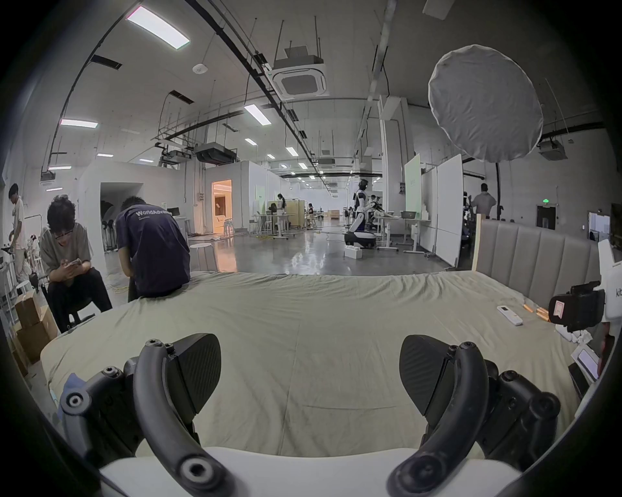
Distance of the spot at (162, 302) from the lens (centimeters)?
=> ~65.2 centimeters.
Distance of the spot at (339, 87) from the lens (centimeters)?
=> ~420.1 centimeters.
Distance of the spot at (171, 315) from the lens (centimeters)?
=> ~56.1 centimeters.
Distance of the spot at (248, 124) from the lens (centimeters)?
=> ~576.2 centimeters.
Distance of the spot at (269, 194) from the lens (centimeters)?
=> ~732.6 centimeters.
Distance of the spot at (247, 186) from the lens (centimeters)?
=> ~657.4 centimeters.
